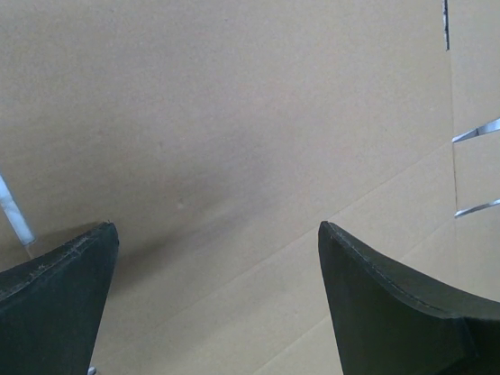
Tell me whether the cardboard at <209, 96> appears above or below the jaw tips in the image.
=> above
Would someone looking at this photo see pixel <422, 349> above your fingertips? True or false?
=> false
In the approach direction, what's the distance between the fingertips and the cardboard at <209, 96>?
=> approximately 51 millimetres
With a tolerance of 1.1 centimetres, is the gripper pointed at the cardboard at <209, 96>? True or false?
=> false
